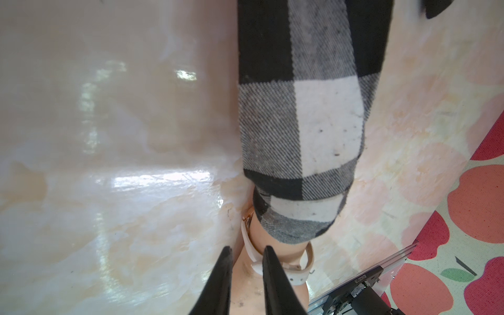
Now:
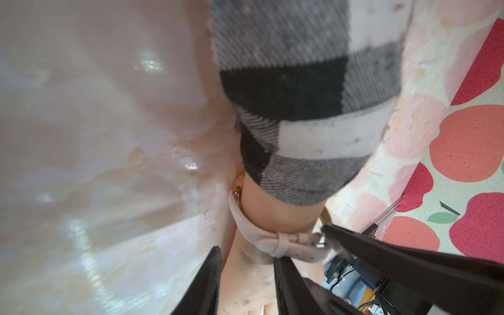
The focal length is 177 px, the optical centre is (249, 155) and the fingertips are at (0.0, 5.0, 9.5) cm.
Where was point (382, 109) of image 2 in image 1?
[329, 201]
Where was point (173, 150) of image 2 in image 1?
[211, 187]
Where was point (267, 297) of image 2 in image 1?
[257, 307]
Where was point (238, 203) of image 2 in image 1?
[247, 227]
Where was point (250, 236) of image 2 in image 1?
[251, 254]
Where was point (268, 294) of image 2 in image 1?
[259, 305]
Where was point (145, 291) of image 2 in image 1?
[174, 278]
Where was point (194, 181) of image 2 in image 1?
[221, 207]
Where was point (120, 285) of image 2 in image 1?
[162, 270]
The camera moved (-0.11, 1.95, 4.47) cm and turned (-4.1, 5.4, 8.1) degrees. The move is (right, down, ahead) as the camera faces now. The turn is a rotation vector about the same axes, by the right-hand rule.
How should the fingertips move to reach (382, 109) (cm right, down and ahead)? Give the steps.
Match in image 1: (329, 201)
Lens distortion: small
Without the rotation = (329, 201) rotated by (4.1, -5.4, -8.1) degrees = (313, 176)
Parallax in x = 313 - 382 = -69 px
Pixels from centre = 313 - 249 = 64 px
Depth = (focal length * move right - pixels from centre * move ahead) / parallax = (177 * (-0.11) - 64 * 4.47) / (-69) = (-19.47 - 286.08) / (-69) = -305.55 / (-69) = 4.4 cm
Right of the camera = (x - centre x) * depth / focal length = (382 - 249) * 4.4 / 177 = 3.3 cm
Down from the camera = (y - centre y) * depth / focal length = (109 - 155) * 4.4 / 177 = -1.1 cm
From the fingertips = (right, down, depth) - fingertips = (3.3, -1.1, 4.4) - (0.0, 5.0, 9.5) = (3.3, -6.1, -5.1) cm
Between the fingers? no
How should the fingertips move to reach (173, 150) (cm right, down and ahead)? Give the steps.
Match in image 1: (211, 187)
Lens distortion: small, but non-square pixels can throw off triangulation
Depth by eye ~ 8.2 cm
Right of the camera = (x - centre x) * depth / focal length = (173 - 249) * 8.2 / 177 = -3.5 cm
Down from the camera = (y - centre y) * depth / focal length = (150 - 155) * 8.2 / 177 = -0.2 cm
From the fingertips = (right, down, depth) - fingertips = (-3.5, -0.2, 8.2) - (0.0, 5.0, 9.5) = (-3.5, -5.2, -1.3) cm
Between the fingers? no
